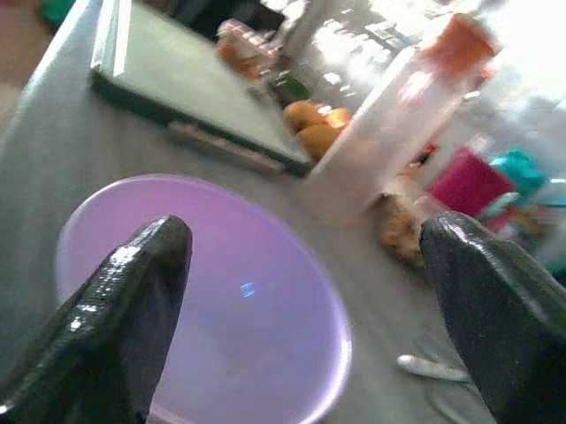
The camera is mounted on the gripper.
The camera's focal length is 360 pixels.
For the surface at (155, 106) and the surface at (329, 112), whose distance to the camera is larger?
[A] the surface at (155, 106)
[B] the surface at (329, 112)
[B] the surface at (329, 112)
How far away from the viewer does the surface at (356, 177) sit?
[A] 41 cm
[B] 15 cm
[C] 25 cm
[A] 41 cm
How far away from the viewer does the surface at (49, 179) sit?
[A] 98 cm
[B] 36 cm
[C] 59 cm
[D] 21 cm
[D] 21 cm
So how far away from us is the surface at (156, 275) in this picture?
[A] 12 cm
[B] 4 cm
[C] 19 cm
[D] 7 cm
[D] 7 cm
How much larger is the depth of the surface at (277, 130) than that of the surface at (303, 276)?
[A] 13 cm
[B] 58 cm
[C] 28 cm
[D] 6 cm
[C] 28 cm
